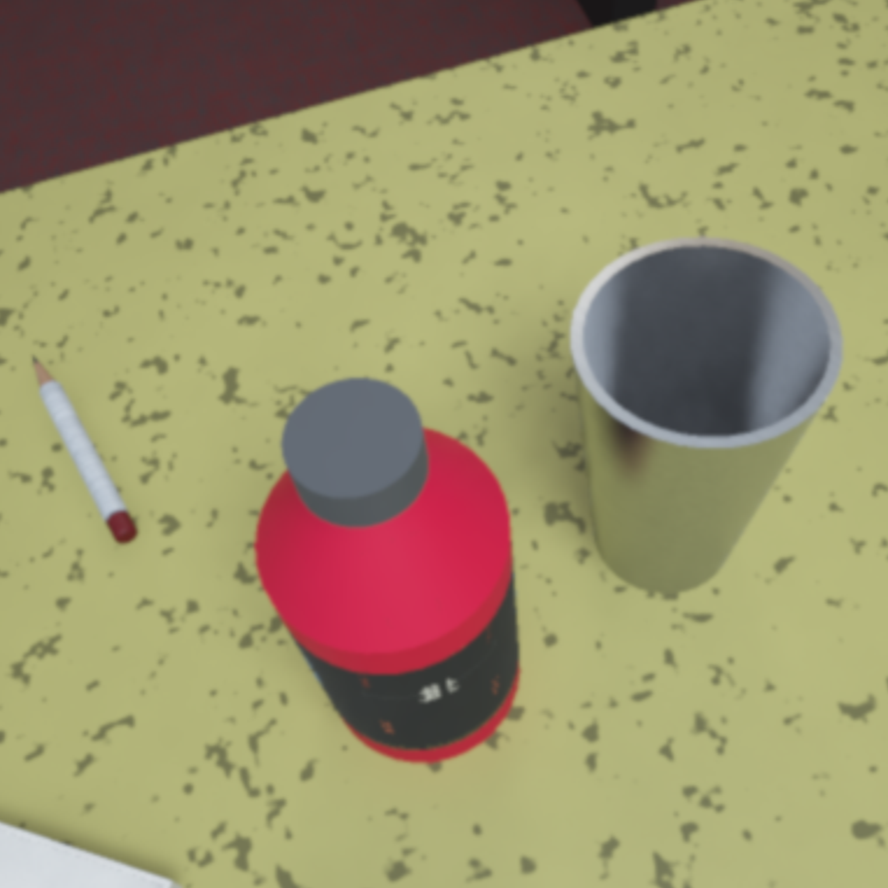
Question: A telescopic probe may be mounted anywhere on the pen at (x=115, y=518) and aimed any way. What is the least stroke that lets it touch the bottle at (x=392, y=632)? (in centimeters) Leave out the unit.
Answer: 8.6

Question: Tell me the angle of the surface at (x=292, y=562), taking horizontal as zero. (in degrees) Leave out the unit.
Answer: 56

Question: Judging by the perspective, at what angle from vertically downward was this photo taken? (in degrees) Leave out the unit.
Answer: 33

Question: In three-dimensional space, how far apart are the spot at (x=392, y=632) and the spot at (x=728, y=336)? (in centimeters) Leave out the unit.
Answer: 13.8

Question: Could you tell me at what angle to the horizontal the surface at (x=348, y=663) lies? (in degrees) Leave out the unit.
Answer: 90

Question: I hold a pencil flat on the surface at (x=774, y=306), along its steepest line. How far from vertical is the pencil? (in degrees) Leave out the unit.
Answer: 5

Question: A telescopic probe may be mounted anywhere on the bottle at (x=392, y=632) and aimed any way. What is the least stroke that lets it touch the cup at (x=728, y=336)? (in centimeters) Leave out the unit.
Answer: 3.0

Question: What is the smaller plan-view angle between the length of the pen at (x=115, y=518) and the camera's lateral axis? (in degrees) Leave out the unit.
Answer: 58

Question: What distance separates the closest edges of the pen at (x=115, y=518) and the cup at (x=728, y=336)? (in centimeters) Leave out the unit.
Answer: 16.3

